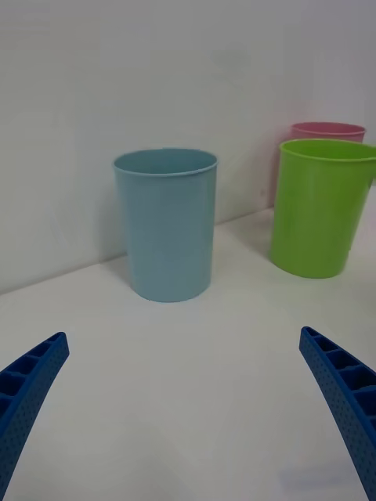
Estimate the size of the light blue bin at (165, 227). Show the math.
Physical size ≈ 26.5 cm
Edges: (165, 148), (165, 302)
Size in the image = 302 - 148 = 154 px
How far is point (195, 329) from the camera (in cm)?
46.3
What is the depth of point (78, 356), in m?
0.427
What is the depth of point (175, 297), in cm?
51.7
